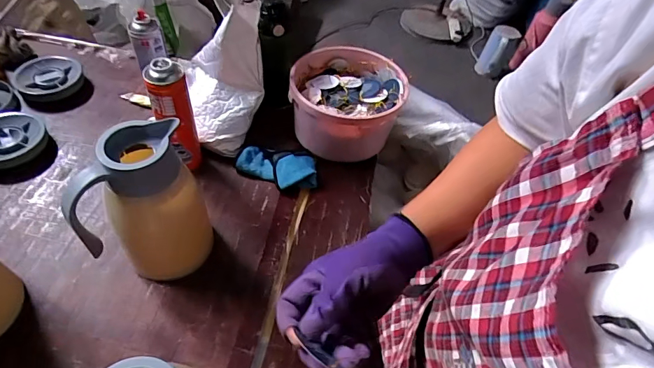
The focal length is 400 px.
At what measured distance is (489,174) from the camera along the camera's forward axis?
0.396 metres

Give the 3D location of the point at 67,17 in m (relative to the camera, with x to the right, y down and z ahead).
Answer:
(-0.843, -0.539, 1.270)

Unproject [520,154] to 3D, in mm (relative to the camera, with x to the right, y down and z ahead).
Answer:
(180, -27, 396)

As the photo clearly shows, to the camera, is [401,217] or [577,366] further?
[401,217]

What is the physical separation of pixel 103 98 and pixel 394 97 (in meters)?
0.662

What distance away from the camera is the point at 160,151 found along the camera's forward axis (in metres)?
0.491

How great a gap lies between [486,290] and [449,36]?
2.548 meters

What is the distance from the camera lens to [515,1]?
2.511 metres

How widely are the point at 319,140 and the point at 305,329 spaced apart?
525mm

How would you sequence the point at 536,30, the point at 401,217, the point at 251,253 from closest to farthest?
the point at 401,217, the point at 251,253, the point at 536,30

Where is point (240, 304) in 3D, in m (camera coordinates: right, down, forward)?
(-0.136, 0.188, 0.608)

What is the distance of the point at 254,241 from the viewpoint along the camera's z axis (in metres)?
0.686

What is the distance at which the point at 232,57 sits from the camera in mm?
762

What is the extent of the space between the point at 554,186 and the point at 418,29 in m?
2.577

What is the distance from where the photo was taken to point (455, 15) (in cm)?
263.4

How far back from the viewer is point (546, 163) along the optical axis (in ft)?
0.853

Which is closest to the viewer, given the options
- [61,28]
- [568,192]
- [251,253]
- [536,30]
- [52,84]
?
[568,192]

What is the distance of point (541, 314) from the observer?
18.8cm

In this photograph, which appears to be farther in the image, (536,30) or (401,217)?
(536,30)

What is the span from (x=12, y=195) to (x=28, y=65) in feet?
1.413

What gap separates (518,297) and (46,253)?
704mm

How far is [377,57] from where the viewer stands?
84.8 cm

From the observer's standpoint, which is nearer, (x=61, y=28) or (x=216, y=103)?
(x=216, y=103)
